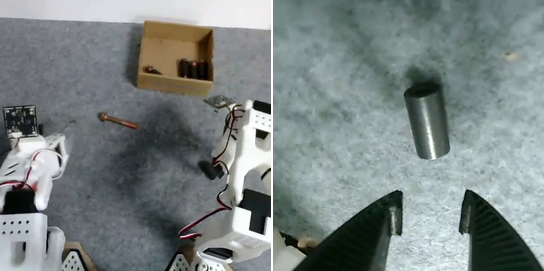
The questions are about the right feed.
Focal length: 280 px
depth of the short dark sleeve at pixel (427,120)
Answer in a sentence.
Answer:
The camera is 130mm from the short dark sleeve at pixel (427,120).
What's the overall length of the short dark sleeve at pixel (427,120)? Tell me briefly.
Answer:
About 38mm, I think.
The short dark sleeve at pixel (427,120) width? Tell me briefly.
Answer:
Probably around 18mm.
